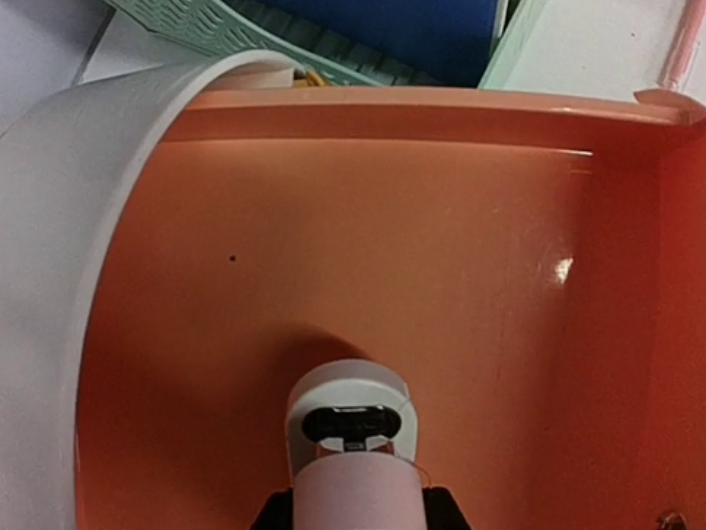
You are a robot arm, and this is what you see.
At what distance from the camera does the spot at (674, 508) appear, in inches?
3.2in
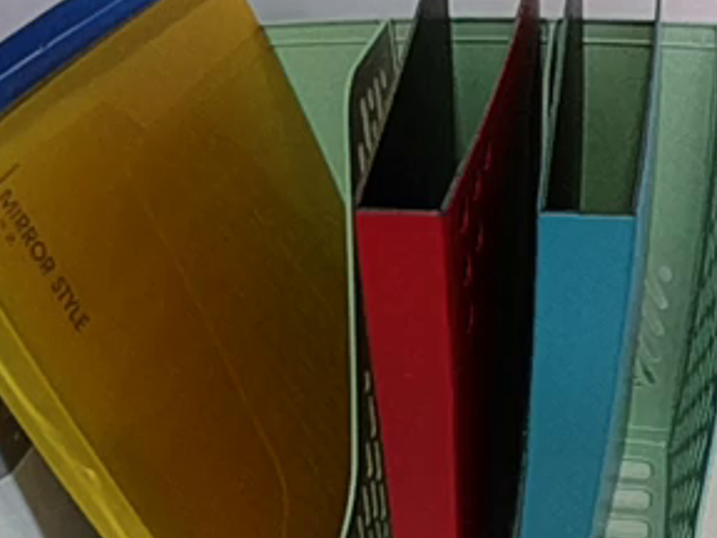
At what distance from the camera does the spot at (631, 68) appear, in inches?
15.0in
